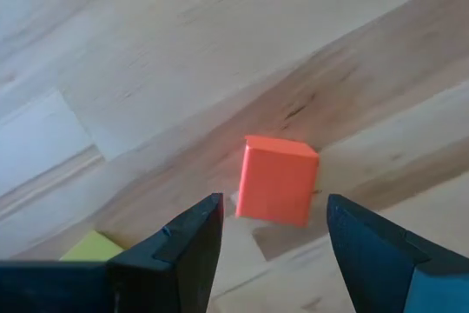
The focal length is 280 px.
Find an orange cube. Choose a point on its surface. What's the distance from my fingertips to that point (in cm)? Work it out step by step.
Where the fingertips would meet: pixel (280, 208), depth ≈ 11.0 cm
Orange cube: pixel (280, 161), depth ≈ 11.1 cm
Forward = object depth - fingertip depth = 11.1 - 11.0 = 0.1 cm
Right of the fingertips ≈ 0.0 cm
Down from the fingertips ≈ -1.8 cm
Distance = √(forward² + right² + down²) = √(0.1² + 0.0² + (-1.8)²) = 1.8 cm
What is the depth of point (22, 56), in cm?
13.0
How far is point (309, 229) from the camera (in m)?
0.150
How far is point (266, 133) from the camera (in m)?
0.137
